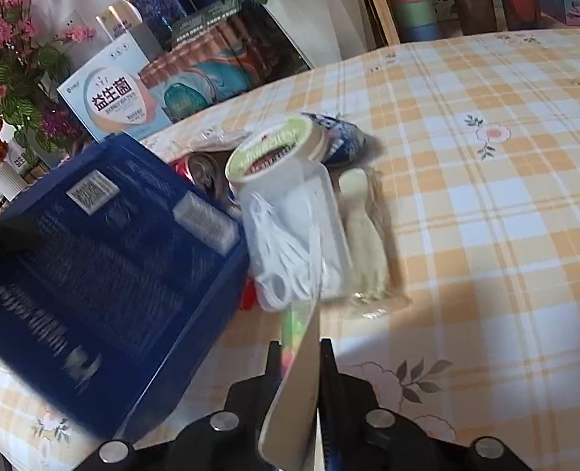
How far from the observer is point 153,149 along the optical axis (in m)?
0.560

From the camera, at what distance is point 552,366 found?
12.5 centimetres

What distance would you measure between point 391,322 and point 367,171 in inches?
5.46

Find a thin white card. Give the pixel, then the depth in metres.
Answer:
(297, 415), 0.080 metres

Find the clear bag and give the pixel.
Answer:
(297,236)

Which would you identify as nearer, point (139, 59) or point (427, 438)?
point (427, 438)

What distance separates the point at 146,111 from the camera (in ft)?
2.342

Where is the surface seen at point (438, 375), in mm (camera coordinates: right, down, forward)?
(71, 66, 150)

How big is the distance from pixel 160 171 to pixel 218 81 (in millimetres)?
406

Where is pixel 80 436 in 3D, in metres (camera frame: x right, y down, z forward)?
(-0.165, 0.151, 0.208)

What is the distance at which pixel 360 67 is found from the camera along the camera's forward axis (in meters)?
0.450

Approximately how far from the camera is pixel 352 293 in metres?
0.193

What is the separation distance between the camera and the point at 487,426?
0.123 meters

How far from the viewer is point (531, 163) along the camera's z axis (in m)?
0.214

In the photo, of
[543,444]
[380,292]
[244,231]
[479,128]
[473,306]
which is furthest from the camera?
[479,128]

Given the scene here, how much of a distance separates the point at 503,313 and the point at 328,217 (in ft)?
0.367

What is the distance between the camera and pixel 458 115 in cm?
28.8

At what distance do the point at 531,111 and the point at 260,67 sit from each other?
482 mm

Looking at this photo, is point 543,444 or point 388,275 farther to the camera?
point 388,275
